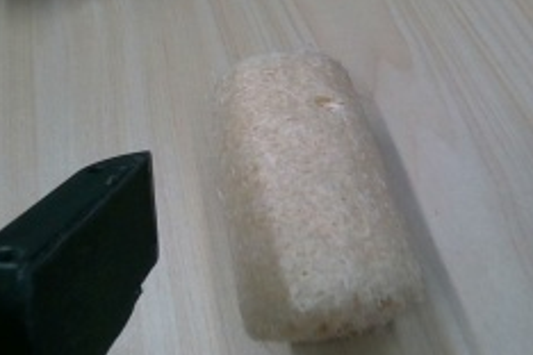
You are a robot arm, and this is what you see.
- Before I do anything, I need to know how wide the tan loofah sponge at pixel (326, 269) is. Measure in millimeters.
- Just about 44 mm.
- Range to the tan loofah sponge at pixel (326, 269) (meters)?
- Looks like 0.115 m.
